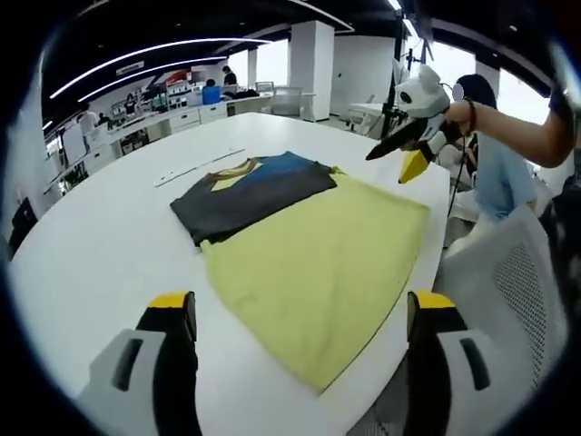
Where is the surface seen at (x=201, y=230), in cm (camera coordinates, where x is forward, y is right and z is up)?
(26.0, -14.7, -2.4)

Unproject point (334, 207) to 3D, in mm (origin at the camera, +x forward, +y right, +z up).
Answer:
(324, 60, 11)

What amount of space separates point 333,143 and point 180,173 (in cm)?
47.7

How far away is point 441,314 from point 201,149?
694 millimetres

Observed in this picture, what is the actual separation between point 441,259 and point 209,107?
255.5cm

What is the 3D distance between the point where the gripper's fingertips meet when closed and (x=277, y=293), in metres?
0.085

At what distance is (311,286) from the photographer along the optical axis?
206 mm

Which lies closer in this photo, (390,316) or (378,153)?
(390,316)

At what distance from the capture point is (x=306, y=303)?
7.46 inches

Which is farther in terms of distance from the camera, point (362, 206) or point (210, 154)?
point (210, 154)

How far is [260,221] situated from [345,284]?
0.156 metres

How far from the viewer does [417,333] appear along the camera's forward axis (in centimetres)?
6.7

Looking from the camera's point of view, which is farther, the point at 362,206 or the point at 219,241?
the point at 362,206

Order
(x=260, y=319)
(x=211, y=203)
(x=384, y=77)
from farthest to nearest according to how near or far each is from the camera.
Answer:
(x=384, y=77) > (x=211, y=203) > (x=260, y=319)

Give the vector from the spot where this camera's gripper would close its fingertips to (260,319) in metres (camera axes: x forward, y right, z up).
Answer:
(0.048, -0.038, -0.057)

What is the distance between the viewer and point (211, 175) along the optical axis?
394 mm

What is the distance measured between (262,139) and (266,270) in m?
0.523

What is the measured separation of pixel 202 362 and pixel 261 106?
127.78 inches

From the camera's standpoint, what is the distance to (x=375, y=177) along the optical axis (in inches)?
16.61

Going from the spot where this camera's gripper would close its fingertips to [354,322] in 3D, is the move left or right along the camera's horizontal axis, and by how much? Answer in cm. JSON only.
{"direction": "right", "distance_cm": 6.0}

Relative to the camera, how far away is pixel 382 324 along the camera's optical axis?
0.167 metres

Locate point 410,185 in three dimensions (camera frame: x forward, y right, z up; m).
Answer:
(0.404, 0.269, 0.068)

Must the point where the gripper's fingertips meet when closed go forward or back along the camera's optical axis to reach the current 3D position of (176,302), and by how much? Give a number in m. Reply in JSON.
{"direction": "back", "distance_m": 0.045}

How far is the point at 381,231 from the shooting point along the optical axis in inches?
11.03

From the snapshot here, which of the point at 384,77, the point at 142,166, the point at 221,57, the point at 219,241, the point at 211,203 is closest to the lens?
the point at 219,241

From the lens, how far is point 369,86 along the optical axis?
144.46 inches

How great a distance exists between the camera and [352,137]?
2.230 feet
